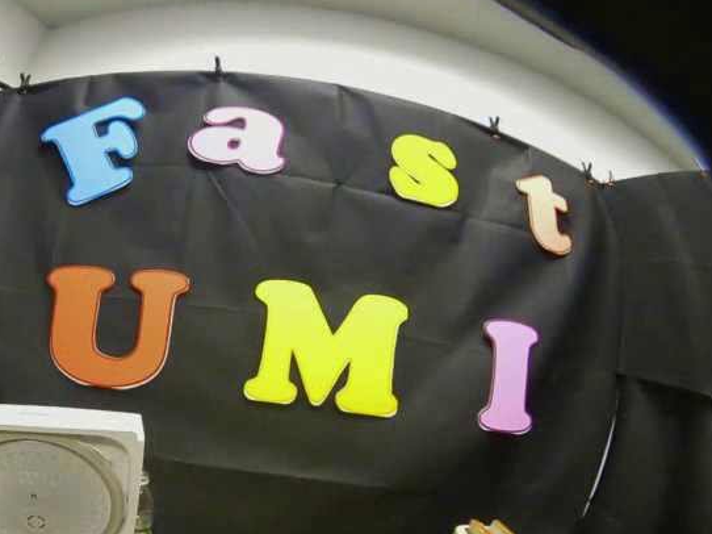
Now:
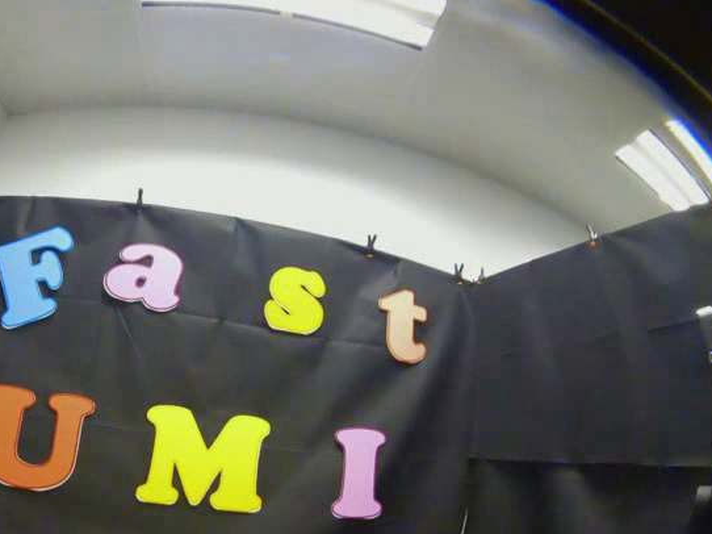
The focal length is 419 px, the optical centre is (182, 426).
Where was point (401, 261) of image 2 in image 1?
[529, 147]
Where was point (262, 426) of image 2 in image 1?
[397, 309]
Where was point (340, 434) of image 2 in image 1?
[490, 326]
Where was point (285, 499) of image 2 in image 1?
[425, 402]
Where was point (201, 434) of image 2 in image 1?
[324, 316]
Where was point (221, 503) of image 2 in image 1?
[349, 403]
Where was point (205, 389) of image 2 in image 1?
[327, 262]
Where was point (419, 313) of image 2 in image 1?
[559, 202]
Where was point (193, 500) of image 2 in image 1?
[315, 399]
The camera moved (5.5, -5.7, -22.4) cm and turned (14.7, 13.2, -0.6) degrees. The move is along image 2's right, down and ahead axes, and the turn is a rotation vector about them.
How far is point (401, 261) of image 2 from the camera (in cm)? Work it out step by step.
In image 1: (529, 147)
Lens distortion: too large to triangulate
Depth: about 125.4 cm
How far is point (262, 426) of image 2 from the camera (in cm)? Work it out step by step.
In image 1: (397, 309)
Lens distortion: too large to triangulate
Depth: about 118.8 cm
